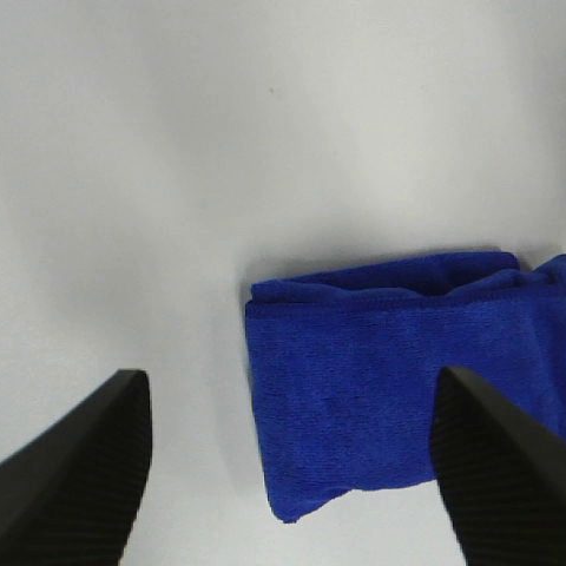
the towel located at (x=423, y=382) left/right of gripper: right
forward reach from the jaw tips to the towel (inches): 4.9
